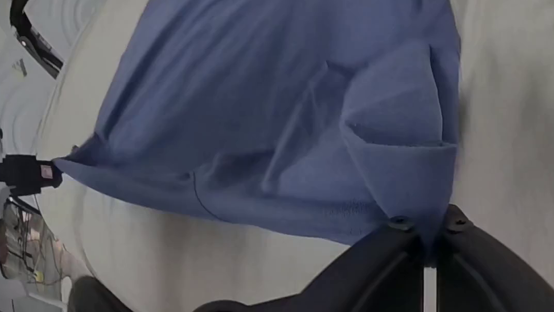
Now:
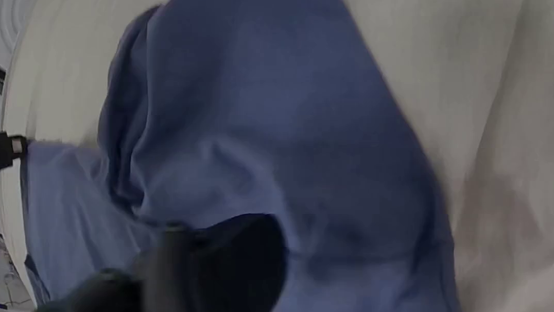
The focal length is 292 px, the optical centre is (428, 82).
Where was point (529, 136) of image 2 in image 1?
out of view
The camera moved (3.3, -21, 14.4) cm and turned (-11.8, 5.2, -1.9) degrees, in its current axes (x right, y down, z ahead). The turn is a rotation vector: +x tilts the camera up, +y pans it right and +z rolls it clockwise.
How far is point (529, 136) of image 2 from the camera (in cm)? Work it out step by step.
In image 1: out of view, so can't triangulate
Depth by eye ≈ 11.4 cm
